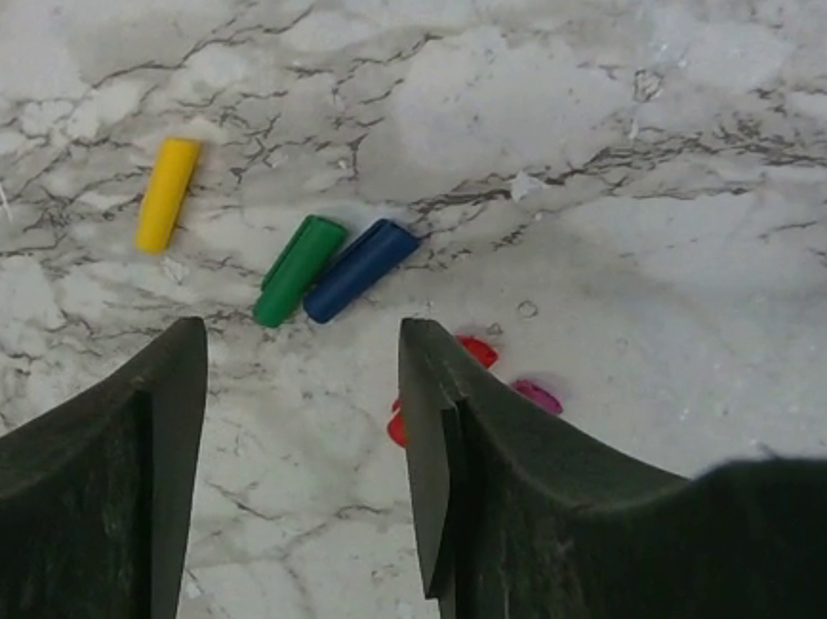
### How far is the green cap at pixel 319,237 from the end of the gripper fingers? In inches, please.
Distance is 3.4 inches.

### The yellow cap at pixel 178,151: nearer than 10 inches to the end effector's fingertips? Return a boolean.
true

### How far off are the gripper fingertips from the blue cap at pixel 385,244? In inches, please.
3.3 inches.

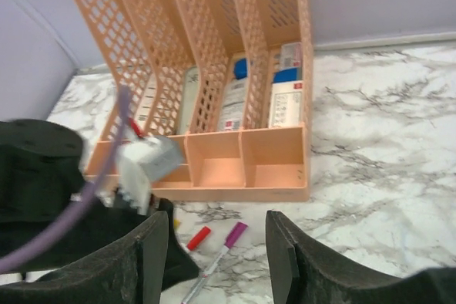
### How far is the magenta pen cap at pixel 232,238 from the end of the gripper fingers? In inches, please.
Distance is 11.1 inches.

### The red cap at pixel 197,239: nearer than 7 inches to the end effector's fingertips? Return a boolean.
false

